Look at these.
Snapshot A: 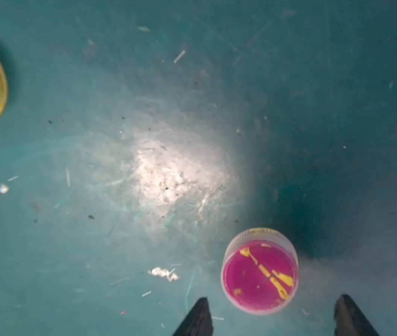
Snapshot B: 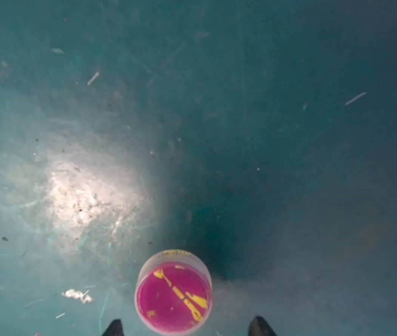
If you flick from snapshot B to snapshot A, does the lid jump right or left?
right

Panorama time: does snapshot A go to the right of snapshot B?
no

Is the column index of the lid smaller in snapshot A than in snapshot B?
no

